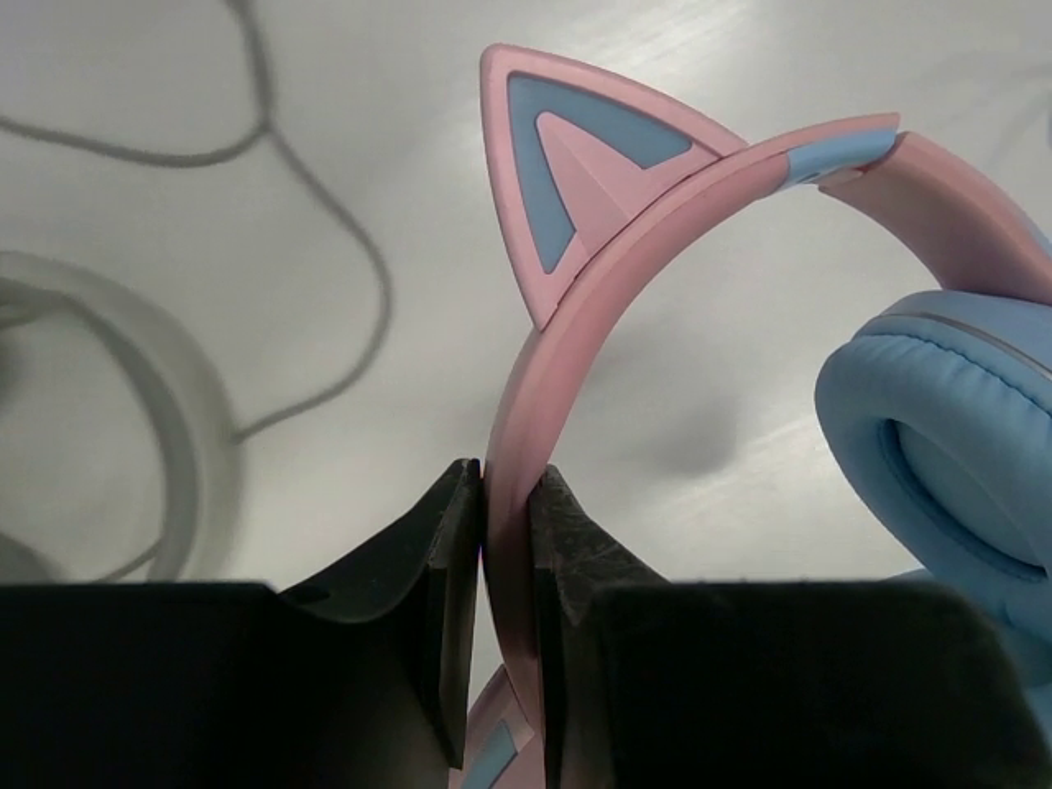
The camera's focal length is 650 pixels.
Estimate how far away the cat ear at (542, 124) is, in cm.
12.2
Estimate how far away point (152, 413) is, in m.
0.268
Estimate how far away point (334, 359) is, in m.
0.301
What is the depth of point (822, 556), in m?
0.324
